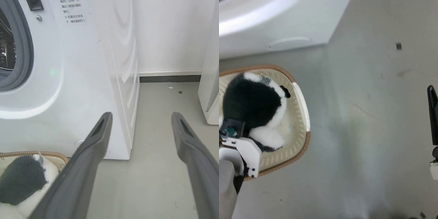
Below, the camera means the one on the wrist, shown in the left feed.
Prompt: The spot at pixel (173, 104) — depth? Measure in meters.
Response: 0.698 meters.

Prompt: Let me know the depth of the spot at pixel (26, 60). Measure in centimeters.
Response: 33.5 centimeters.

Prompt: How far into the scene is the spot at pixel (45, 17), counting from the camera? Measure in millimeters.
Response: 265 millimeters.

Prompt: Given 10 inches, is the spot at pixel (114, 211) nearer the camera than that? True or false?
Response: False.

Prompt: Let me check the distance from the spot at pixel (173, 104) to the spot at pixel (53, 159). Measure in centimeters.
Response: 55.0 centimeters.

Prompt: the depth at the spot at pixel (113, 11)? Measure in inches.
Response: 12.5 inches.

